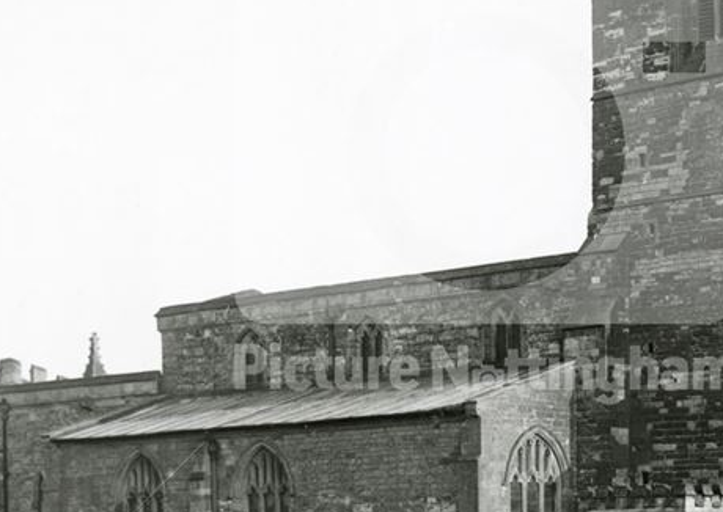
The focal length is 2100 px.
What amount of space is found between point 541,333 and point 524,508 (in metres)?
4.45

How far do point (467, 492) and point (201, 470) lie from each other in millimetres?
8215

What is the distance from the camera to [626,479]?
38.1 meters

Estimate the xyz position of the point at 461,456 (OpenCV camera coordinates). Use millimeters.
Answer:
(1770, 3543, 37255)

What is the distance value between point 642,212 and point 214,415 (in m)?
11.3

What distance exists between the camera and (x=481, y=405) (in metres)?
37.2

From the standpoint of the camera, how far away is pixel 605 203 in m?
39.7

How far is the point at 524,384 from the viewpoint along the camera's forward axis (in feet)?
126

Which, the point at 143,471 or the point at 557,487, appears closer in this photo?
the point at 557,487

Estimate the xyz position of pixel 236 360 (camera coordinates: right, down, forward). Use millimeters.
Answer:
(-2848, 2384, 48381)

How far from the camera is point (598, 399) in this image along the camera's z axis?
38.7 metres

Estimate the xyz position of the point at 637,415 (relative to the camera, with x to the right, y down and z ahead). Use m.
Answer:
(5.05, 2.93, 38.38)

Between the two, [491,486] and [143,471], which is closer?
[491,486]

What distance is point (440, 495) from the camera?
124 feet

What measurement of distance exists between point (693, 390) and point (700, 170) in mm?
4028

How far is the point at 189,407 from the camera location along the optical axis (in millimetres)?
47609

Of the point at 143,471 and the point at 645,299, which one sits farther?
the point at 143,471

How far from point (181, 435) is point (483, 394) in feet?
29.3

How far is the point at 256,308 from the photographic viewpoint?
47953 mm

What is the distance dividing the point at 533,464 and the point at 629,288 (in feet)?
12.4

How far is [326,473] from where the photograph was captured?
132ft
